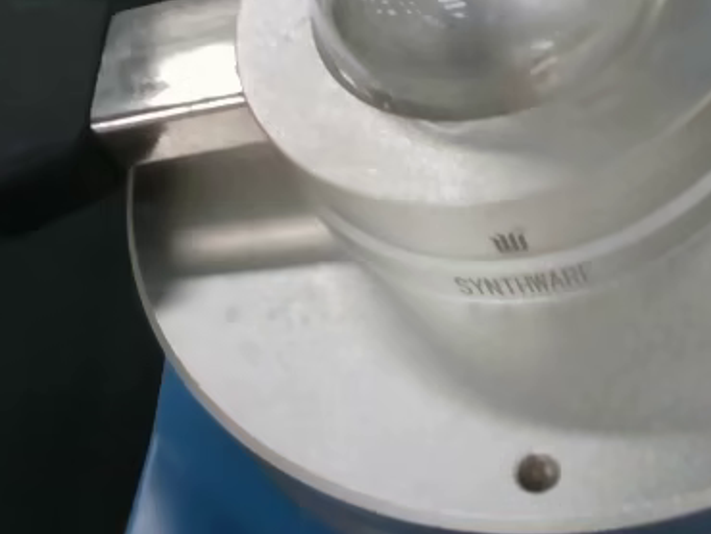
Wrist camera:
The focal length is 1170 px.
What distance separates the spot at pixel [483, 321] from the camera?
around 174 millimetres
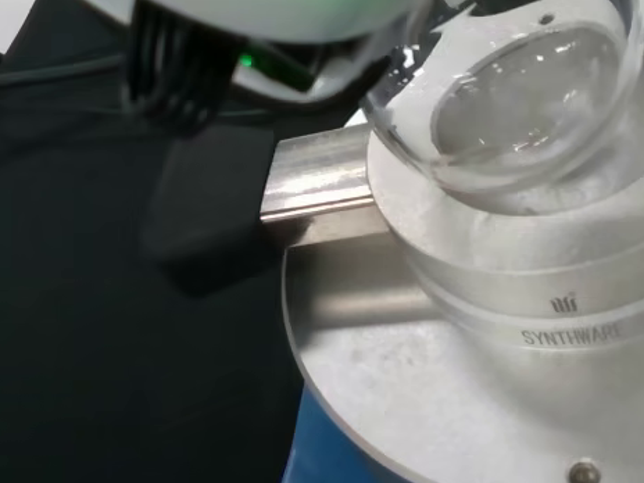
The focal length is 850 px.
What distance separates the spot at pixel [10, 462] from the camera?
around 327 millimetres
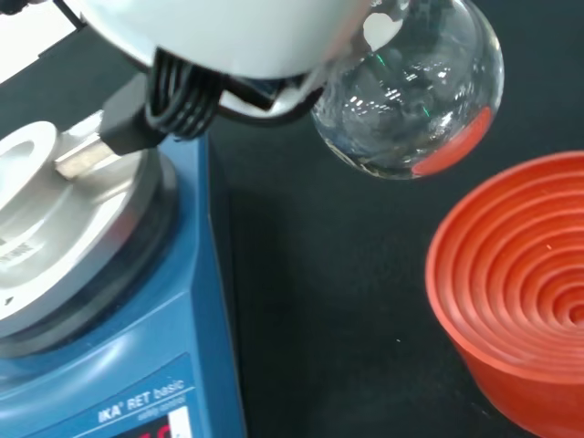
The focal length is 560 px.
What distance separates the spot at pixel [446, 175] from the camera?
around 319 millimetres
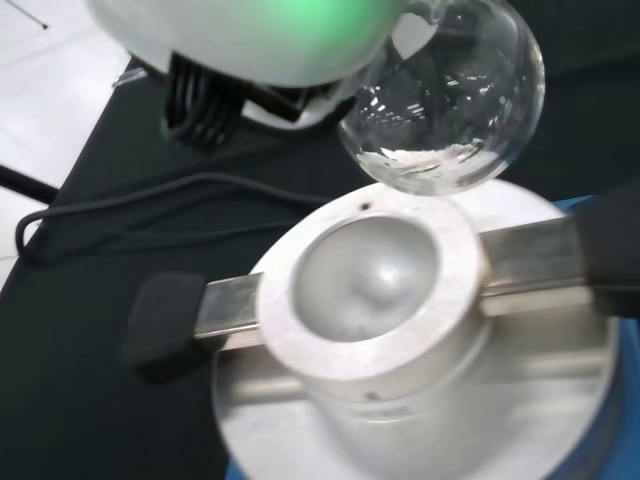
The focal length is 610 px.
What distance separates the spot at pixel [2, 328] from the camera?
around 456 millimetres
